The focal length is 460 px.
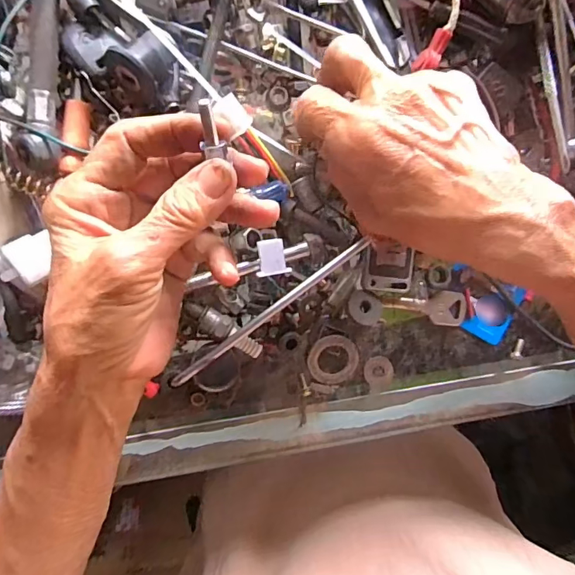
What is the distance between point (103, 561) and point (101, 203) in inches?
43.30

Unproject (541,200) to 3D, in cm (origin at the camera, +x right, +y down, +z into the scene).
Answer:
(11.5, -3.9, 20.6)

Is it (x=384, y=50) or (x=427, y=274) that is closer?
(x=384, y=50)

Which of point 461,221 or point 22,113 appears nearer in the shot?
point 461,221

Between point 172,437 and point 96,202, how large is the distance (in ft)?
0.527

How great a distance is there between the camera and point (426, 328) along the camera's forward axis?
1.004 feet

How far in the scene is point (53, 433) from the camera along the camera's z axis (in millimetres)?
218

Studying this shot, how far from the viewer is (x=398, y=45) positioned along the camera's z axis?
0.275 metres

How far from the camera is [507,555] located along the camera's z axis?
10.98 inches

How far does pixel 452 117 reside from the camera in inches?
8.17

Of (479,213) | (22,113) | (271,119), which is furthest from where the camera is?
(271,119)

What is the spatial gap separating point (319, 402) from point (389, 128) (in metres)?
0.177

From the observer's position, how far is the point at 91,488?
24.4 centimetres

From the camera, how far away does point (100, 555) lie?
1.032 meters

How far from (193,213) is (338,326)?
0.450ft

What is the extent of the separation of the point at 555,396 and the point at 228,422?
230 millimetres

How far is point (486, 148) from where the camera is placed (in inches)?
8.19

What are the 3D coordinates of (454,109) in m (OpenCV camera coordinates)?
(0.076, -0.081, 0.209)

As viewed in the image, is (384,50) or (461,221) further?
(384,50)

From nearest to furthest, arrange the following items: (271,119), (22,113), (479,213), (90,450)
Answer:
(479,213)
(90,450)
(22,113)
(271,119)

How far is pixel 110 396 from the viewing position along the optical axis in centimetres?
21.8

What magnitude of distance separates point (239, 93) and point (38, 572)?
291 millimetres

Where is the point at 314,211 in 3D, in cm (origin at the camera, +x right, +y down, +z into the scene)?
(1.7, -4.7, 28.5)
